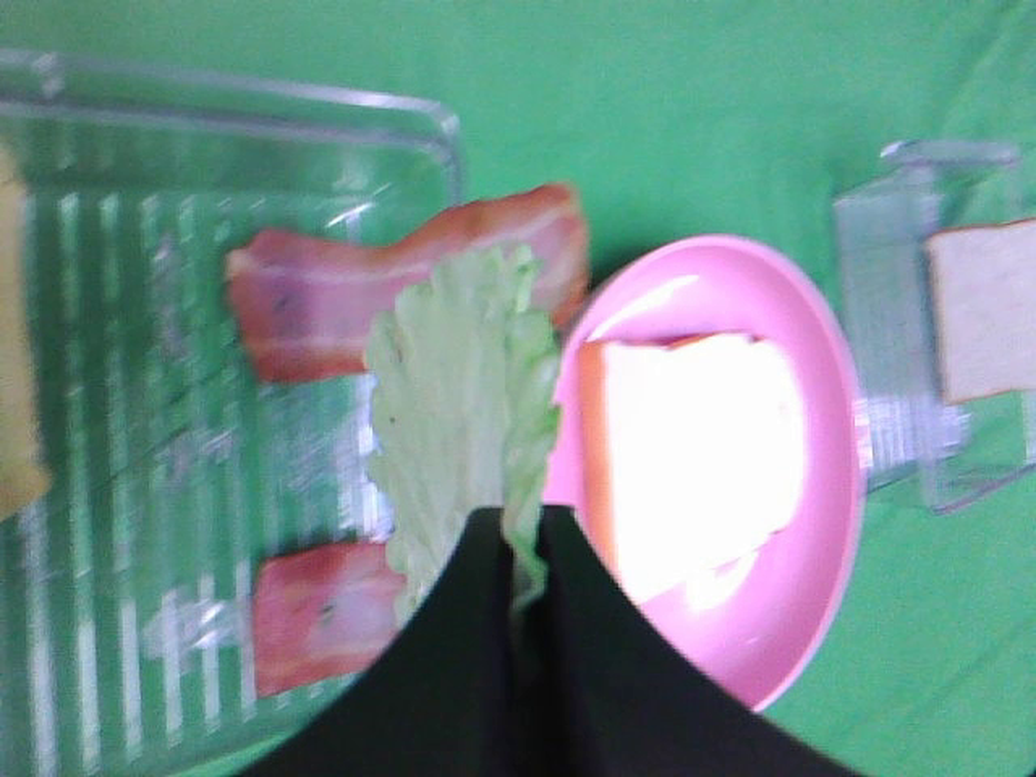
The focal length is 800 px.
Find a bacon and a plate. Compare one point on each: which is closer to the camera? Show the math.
Bacon: at (326, 599), depth ≈ 26.6 cm
Plate: at (756, 630), depth ≈ 38.4 cm
Compare the depths: 26.6 < 38.4
Answer: bacon
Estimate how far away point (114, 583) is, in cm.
23.5
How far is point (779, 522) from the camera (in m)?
0.381
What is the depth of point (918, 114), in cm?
53.0
